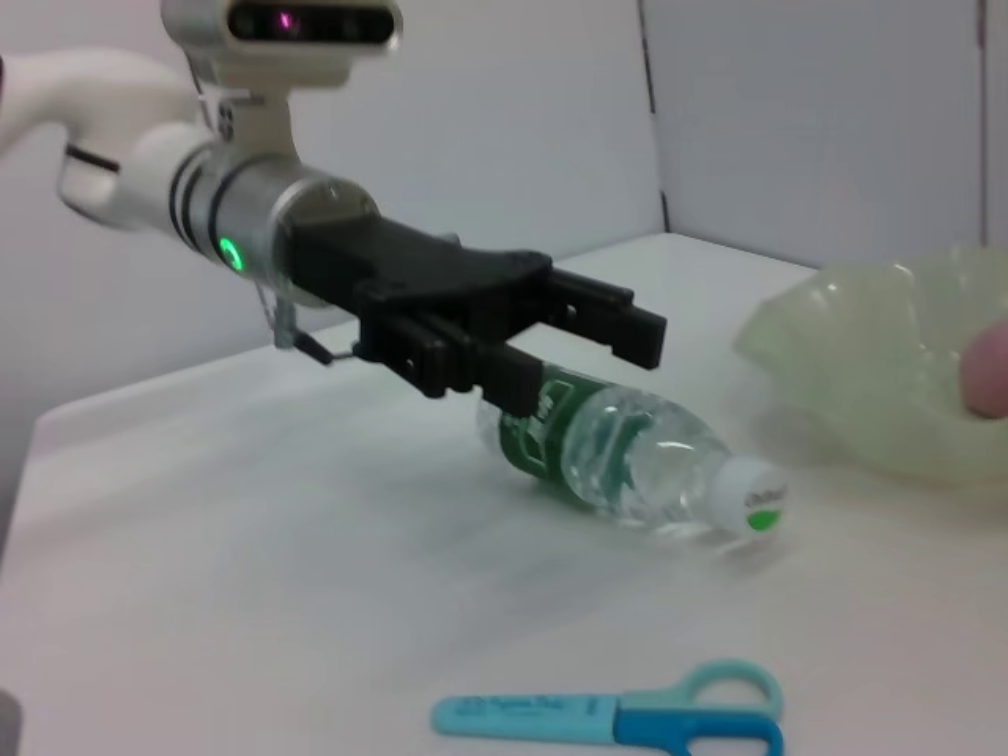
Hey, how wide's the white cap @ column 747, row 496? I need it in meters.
0.030m
